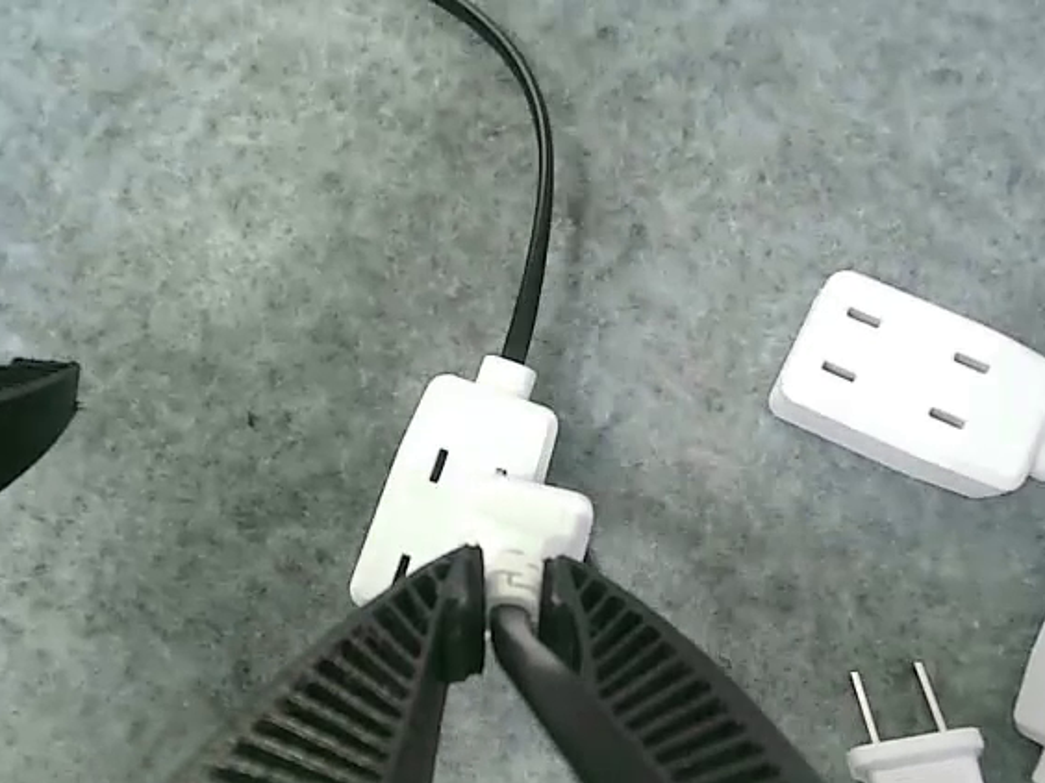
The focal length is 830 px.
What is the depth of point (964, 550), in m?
0.17
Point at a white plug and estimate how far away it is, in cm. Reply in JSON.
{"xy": [532, 524], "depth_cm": 14.7}
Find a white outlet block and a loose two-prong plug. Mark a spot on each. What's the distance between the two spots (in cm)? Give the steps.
White outlet block: pixel (447, 485), depth ≈ 15.6 cm
Loose two-prong plug: pixel (916, 774), depth ≈ 15.3 cm
Offset across the image ≈ 10.1 cm
Depth offset = 15.6 − 15.3 = 0.3 cm
Straight-line distance = √(offset across the image² + depth offset²) = √(10.1² + 0.3²) = 10.1 cm
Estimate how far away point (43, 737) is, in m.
0.18
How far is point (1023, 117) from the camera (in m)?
0.19
